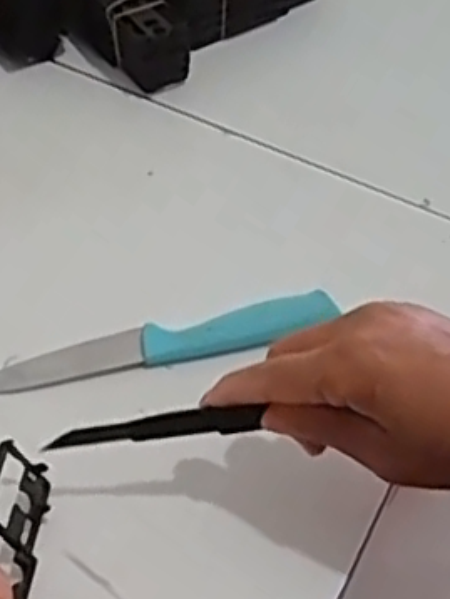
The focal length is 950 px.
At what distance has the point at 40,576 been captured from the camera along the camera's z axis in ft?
1.328

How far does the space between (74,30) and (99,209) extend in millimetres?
157

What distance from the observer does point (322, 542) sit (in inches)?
16.83

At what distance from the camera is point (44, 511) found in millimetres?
419

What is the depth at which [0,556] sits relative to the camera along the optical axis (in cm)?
40.2

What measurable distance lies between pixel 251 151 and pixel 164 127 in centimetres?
5.8

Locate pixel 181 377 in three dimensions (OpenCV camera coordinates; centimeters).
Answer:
(-2.1, 3.8, 47.1)

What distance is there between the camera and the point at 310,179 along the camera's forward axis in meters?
0.574

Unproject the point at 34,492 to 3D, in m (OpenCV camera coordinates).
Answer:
(-0.082, 0.083, 0.419)

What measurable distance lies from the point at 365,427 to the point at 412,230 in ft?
0.731

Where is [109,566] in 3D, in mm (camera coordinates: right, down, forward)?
(-49, 112, 412)

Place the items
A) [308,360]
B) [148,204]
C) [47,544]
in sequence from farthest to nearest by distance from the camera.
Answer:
[148,204] → [47,544] → [308,360]

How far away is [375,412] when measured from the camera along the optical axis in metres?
0.358

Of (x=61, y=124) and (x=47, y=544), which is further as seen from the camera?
(x=61, y=124)

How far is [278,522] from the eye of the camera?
0.432 metres

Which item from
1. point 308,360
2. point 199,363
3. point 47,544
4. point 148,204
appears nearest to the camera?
point 308,360

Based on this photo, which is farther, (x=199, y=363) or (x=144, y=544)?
(x=199, y=363)

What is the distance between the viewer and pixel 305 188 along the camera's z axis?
1.880 feet

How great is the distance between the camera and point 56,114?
0.603 meters

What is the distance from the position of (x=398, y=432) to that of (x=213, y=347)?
13.9 centimetres

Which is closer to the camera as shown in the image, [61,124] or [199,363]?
[199,363]

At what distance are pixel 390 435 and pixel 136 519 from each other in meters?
0.128
